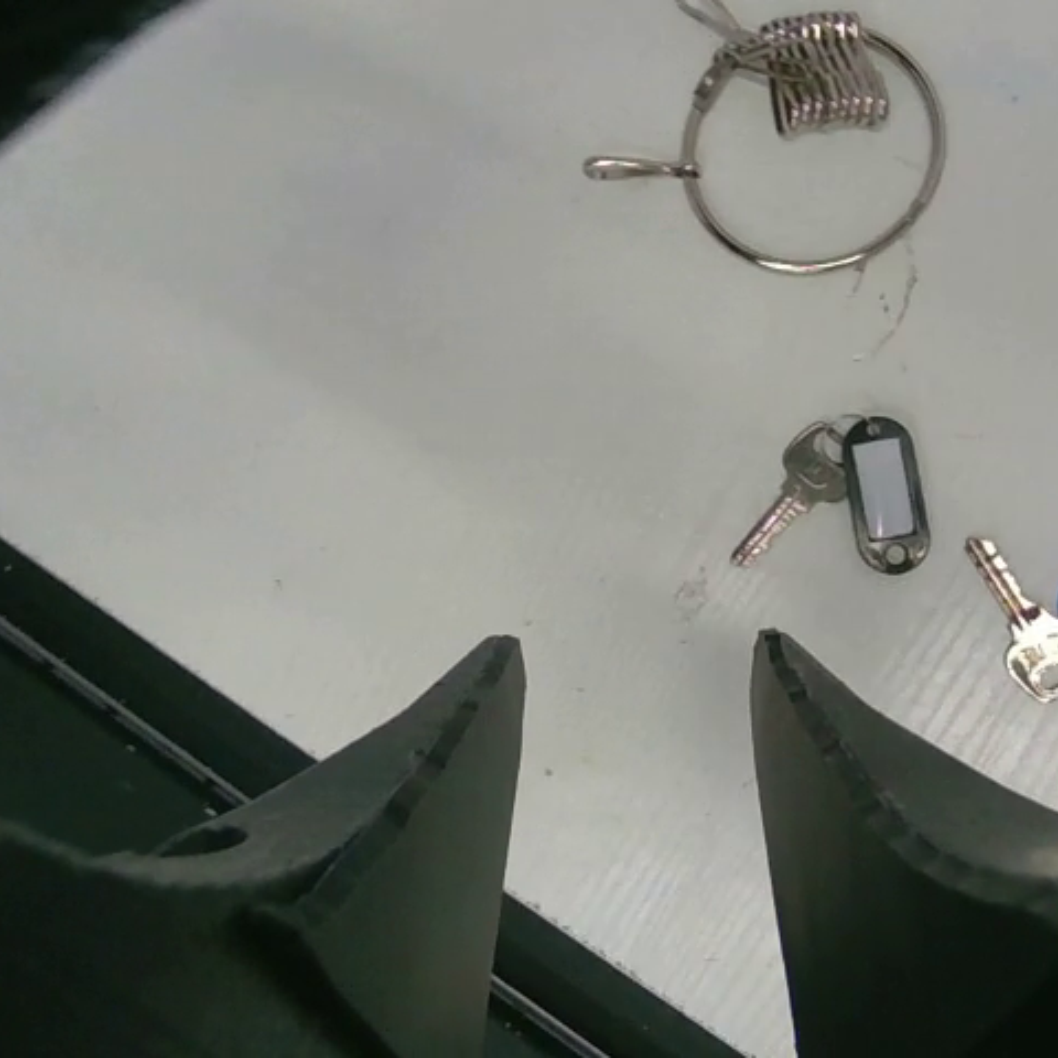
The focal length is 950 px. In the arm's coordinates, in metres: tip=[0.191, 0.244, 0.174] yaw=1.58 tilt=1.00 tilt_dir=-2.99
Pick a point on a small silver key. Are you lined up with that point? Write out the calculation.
Small silver key: at (1052, 660)
Spot straight below the gripper: (746, 642)
Offset right in the picture: about 0.090 m
Offset up in the picture: about -0.005 m
Picture right, in the arm's axes = (cos(yaw), sin(yaw)) = (cos(1.58), sin(1.58)) = (-0.009, 1.000)
Picture up, in the arm's axes = (-sin(yaw), cos(yaw)) = (-1.000, -0.009)
Move = offset right * picture right + offset up * picture up = 0.090 * (-0.009, 1.000) + (-0.005) * (-1.000, -0.009) = (0.004, 0.090) m
Target = tip + move = (0.191, 0.244) + (0.004, 0.090) = (0.195, 0.334) m
Distance to move = sqrt(0.004^2 + 0.090^2) = 0.090 m
Lined up (within 0.02 m)? 0.090 >= 0.02, so no
